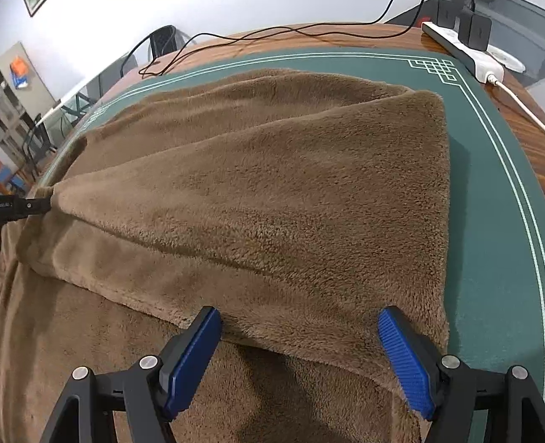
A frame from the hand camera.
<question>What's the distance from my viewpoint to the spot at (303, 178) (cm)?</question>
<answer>Roughly 15.3cm</answer>
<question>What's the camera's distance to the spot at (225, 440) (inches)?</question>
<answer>Roughly 3.8in</answer>
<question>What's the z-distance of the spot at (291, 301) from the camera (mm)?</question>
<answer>Roughly 121mm</answer>
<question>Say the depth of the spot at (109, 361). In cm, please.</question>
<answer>Roughly 13.3cm</answer>
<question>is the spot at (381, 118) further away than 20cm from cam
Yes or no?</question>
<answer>No</answer>
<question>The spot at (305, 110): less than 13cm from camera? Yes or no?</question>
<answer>No</answer>
